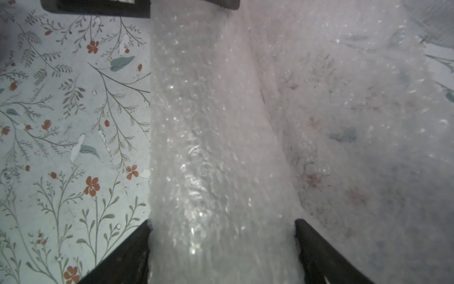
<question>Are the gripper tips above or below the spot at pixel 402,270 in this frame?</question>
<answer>Above</answer>
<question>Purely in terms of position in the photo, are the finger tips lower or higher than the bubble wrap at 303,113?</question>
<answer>Lower</answer>
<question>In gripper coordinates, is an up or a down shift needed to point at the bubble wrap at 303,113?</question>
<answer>up</answer>
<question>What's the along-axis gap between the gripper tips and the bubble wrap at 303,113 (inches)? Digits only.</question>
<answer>3.5</answer>
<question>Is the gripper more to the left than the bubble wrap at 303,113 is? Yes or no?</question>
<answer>Yes</answer>
